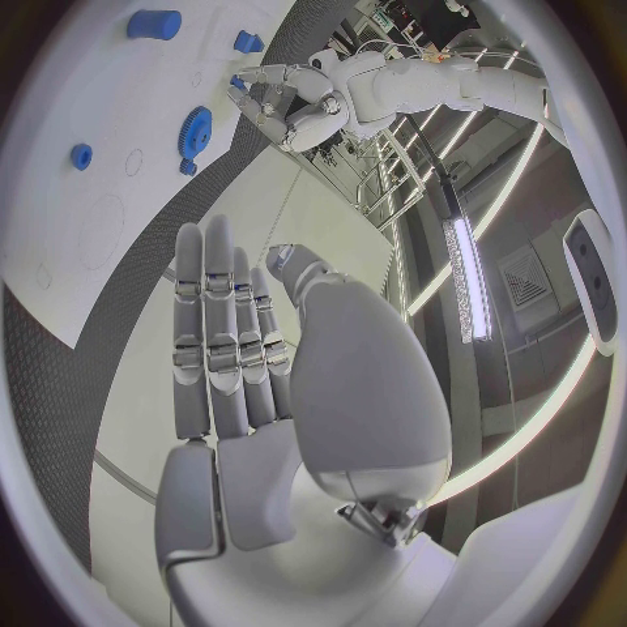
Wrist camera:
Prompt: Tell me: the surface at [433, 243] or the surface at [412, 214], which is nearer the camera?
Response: the surface at [433, 243]

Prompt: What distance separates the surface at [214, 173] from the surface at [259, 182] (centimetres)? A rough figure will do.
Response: approx. 87 centimetres

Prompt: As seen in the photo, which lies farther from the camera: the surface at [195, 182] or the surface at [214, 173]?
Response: the surface at [214, 173]

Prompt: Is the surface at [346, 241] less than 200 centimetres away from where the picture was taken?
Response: yep

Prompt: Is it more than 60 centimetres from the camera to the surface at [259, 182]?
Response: yep

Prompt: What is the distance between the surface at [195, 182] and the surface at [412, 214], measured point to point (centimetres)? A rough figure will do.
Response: approx. 355 centimetres

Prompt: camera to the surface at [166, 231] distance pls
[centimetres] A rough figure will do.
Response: approx. 23 centimetres

